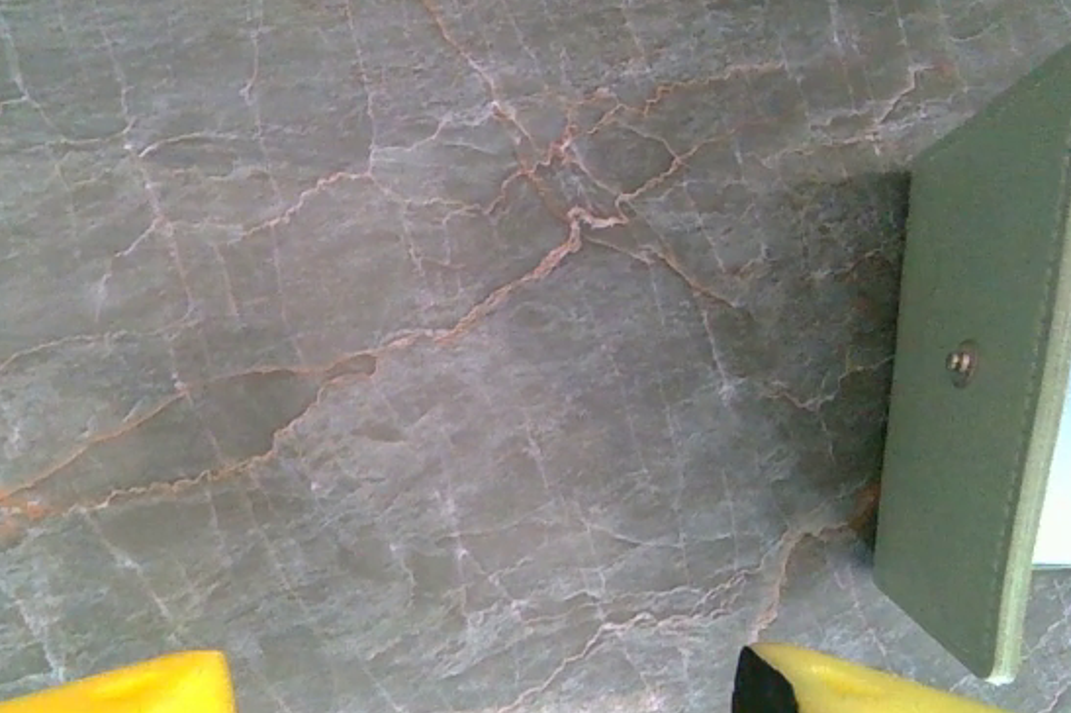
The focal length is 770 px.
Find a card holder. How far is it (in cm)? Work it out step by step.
Pixel: (981, 400)
Edge pixels: (990, 102), (990, 682)
Apparent size = 682 - 102 = 580 px
True size: about 10.6 cm
Distance = focal length * true size / apparent size = 770 * 10.6 / 580 = 14.1 cm
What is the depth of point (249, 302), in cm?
14.7
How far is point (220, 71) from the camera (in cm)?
14.5
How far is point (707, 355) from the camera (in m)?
0.179
